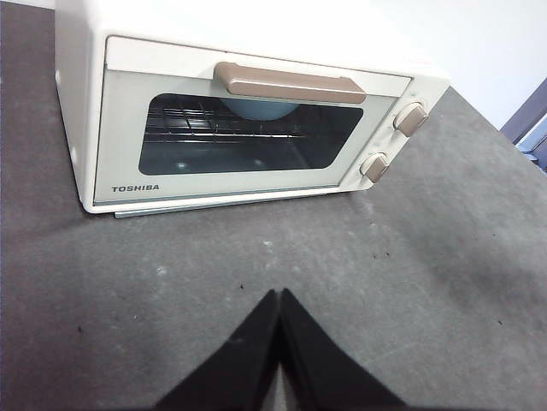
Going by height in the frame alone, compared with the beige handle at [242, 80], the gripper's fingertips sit lower.
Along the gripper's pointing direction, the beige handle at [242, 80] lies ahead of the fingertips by 184 millimetres.
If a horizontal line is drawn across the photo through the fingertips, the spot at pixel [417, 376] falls below it.
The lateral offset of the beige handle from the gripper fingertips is 28 millimetres to the left.
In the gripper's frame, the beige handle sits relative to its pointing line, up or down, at 58 millimetres up.
